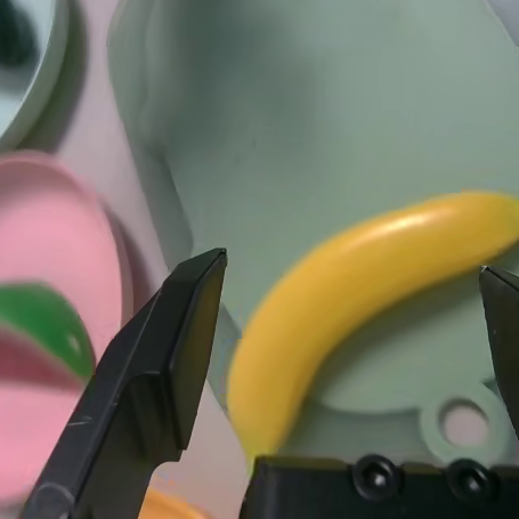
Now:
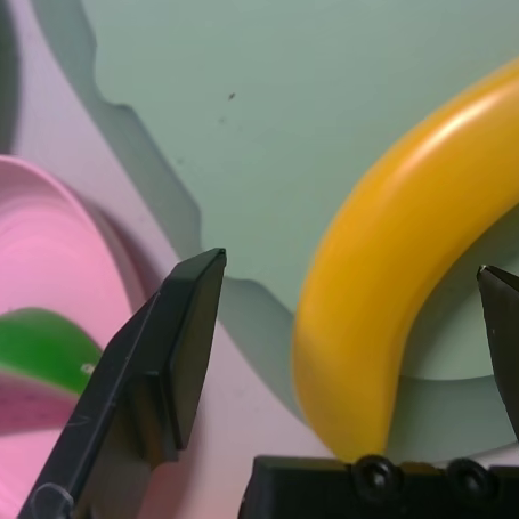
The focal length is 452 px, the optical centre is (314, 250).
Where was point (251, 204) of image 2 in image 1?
[232, 245]
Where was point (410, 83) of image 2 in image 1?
[364, 190]
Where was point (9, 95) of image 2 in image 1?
[67, 109]
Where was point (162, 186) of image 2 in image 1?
[169, 213]
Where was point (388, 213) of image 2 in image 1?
[319, 279]
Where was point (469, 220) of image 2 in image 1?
[370, 297]
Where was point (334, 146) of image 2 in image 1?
[302, 219]
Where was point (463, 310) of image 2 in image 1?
[361, 360]
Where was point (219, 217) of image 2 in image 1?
[206, 248]
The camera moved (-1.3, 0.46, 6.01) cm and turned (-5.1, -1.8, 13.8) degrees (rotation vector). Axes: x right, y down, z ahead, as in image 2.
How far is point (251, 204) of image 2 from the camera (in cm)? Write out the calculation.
Same point in image 1: (232, 245)
Lens distortion: small
Corrected for the turn = (232, 245) rotated by (5.1, 1.8, -13.8) degrees = (243, 223)
Disparity in y = 223 - 204 = 19 px
Pixels from centre = 223 - 250 = -27 px
Depth = (focal length * move down - pixels from centre * move ahead) / disparity = (452 * 0.46 - (-27) * 6.01) / 19 = (207.92 - (-162.27)) / 19 = 370.19 / 19 = 19.5 cm
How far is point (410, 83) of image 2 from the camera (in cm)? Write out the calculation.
Same point in image 1: (364, 190)
Lens distortion: small
Corrected for the turn = (364, 190) rotated by (5.1, 1.8, -13.8) degrees = (358, 136)
Disparity in y = 136 - 83 = 53 px
Pixels from centre = 136 - 250 = -114 px
Depth = (focal length * move down - pixels from centre * move ahead) / disparity = (452 * 0.46 - (-114) * 6.01) / 53 = (207.92 - (-685.14)) / 53 = 893.06 / 53 = 16.9 cm
